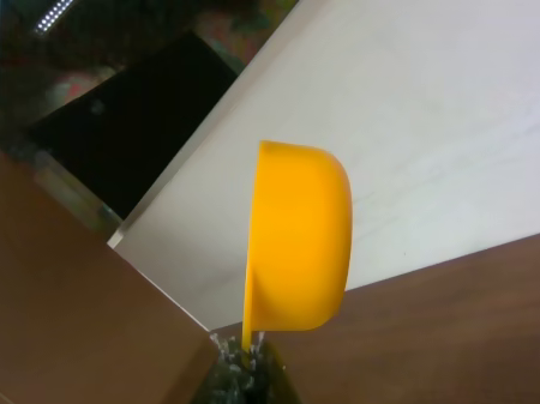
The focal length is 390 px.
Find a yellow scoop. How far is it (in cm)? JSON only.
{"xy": [300, 229], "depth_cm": 10.4}
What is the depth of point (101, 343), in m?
0.954
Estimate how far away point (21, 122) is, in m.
1.001
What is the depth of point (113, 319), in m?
0.993
